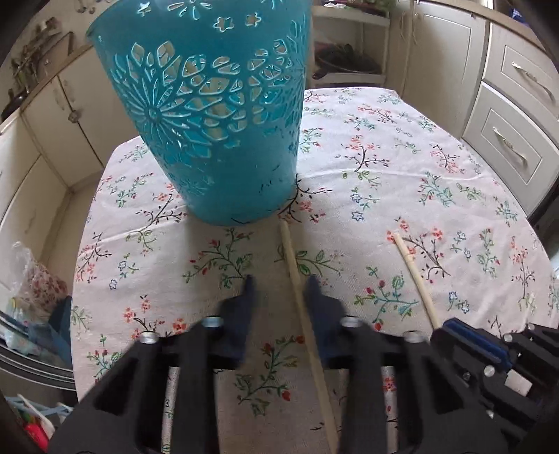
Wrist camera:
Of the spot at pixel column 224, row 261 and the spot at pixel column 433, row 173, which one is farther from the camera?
spot at pixel column 433, row 173
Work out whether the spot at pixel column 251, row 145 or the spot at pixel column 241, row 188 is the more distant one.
spot at pixel column 241, row 188
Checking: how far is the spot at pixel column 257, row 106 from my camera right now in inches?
3.4
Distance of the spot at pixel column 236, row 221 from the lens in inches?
6.1
